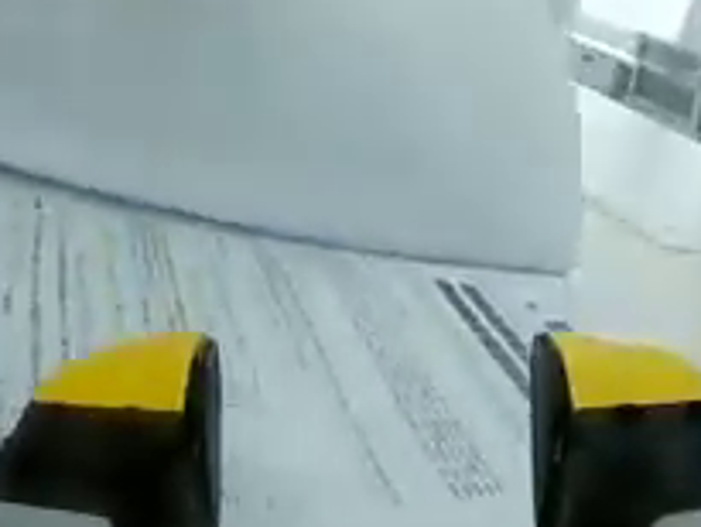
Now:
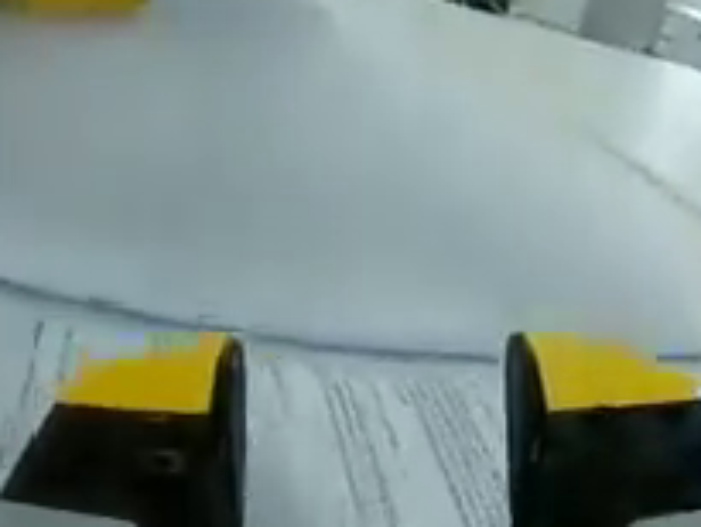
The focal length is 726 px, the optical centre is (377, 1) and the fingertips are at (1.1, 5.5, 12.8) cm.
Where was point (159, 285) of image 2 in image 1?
[162, 177]
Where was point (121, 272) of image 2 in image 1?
[128, 164]
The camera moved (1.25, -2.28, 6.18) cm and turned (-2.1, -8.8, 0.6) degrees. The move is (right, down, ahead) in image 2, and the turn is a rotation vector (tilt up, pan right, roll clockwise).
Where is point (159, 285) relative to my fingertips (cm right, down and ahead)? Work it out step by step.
Same point in image 1: (162, 177)
Lens distortion: too large to triangulate
Depth by eye ≈ 19.0 cm
Right of the camera ≈ -6.2 cm
Down from the camera ≈ 8.1 cm
Offset = (right, down, depth) - fingertips = (-6.2, 8.1, 19.0) - (1.1, 5.5, 12.8) = (-7.3, 2.6, 6.2) cm
If I closed now, would that point be between the fingertips? no
